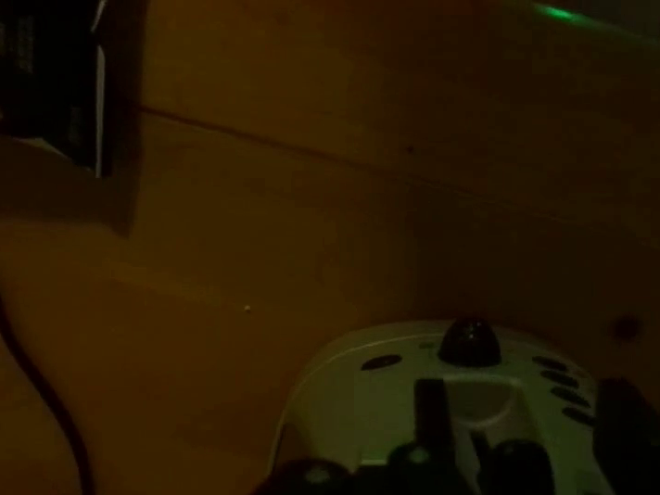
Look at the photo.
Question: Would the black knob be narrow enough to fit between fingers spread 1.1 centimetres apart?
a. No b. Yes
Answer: a

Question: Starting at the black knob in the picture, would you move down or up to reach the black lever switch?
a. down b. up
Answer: a

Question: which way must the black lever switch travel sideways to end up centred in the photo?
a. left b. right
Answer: a

